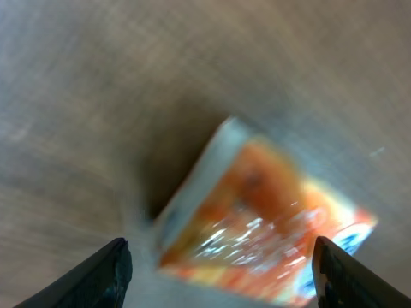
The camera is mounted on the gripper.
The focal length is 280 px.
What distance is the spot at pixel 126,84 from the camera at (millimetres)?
It's about 91 millimeters away.
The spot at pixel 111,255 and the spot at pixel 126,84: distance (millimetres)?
It comes to 53 millimeters.
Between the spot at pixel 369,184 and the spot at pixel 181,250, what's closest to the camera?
The spot at pixel 181,250 sits closer.
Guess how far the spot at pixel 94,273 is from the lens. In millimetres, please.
72 millimeters or so.
